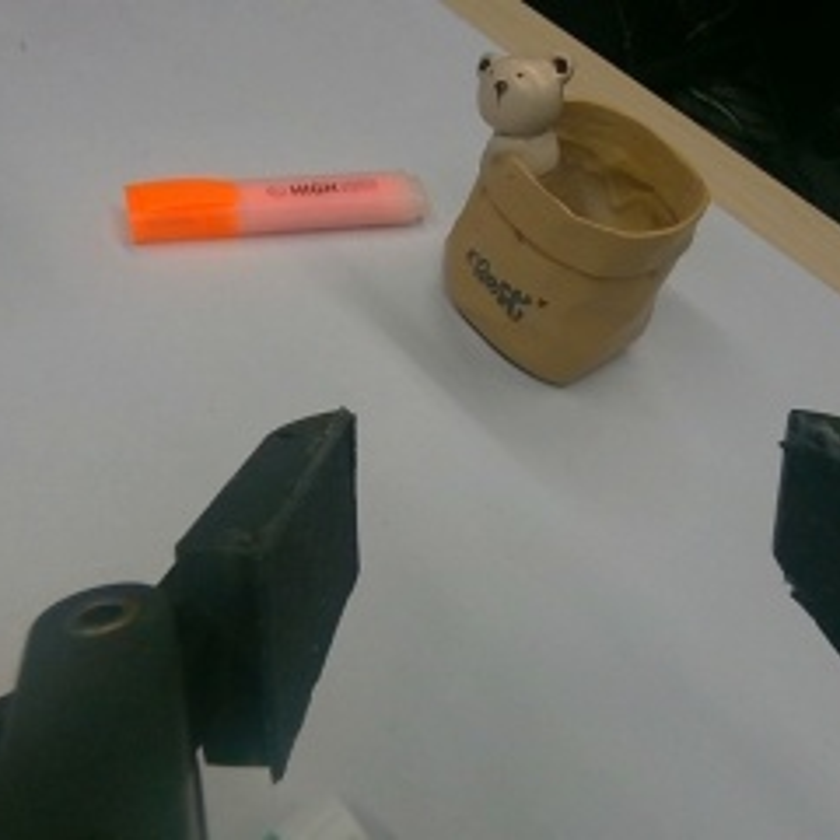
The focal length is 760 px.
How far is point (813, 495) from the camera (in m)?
0.090
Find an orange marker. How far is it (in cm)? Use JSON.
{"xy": [187, 208], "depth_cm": 29.1}
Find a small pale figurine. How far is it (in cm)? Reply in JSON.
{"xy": [523, 78], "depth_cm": 23.4}
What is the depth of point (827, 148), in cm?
157.2
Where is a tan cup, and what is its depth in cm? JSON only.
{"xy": [565, 246], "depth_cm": 24.5}
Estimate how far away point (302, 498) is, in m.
0.077
